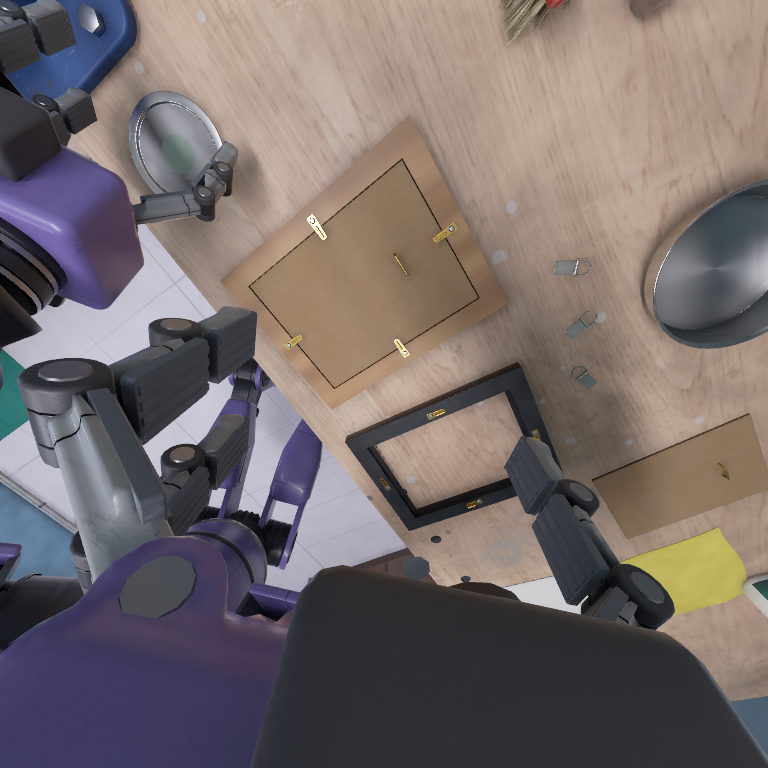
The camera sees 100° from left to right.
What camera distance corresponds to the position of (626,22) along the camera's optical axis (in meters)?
0.255

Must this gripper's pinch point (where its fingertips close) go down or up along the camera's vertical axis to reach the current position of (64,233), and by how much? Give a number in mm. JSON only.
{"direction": "up", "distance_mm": 96}

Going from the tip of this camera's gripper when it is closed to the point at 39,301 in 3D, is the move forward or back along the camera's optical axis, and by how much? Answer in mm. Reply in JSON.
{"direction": "forward", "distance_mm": 30}

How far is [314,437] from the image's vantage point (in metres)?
0.838

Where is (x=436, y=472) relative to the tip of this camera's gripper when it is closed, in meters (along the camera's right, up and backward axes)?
(0.077, -0.114, -0.321)

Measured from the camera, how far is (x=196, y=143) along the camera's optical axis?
0.305 m

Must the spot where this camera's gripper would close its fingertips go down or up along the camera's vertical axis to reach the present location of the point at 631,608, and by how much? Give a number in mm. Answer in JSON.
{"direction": "down", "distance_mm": 43}

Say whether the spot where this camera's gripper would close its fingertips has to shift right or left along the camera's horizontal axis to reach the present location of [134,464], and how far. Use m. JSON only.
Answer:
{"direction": "left", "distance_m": 0.043}

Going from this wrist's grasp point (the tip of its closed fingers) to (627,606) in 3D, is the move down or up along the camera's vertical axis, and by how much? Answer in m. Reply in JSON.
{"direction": "down", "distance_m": 0.042}

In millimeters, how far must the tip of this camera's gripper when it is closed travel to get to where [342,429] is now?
304

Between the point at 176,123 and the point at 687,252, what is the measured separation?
0.510m

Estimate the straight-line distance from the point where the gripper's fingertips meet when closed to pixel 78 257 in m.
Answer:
0.199

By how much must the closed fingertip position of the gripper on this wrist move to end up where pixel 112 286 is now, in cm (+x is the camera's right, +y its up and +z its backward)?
(-18.8, 8.5, -6.6)

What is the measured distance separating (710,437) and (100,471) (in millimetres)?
604

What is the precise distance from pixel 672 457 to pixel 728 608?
414 mm

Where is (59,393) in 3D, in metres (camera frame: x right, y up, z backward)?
(-0.065, -0.002, -0.064)

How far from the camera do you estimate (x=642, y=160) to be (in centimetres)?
29.5

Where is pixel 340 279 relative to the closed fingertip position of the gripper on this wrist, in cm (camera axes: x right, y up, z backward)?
(-4.8, 12.9, -18.8)

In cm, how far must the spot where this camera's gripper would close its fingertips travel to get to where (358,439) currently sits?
28.9

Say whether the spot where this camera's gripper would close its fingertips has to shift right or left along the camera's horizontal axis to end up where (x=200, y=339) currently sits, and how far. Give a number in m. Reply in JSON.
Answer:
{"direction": "left", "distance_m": 0.058}
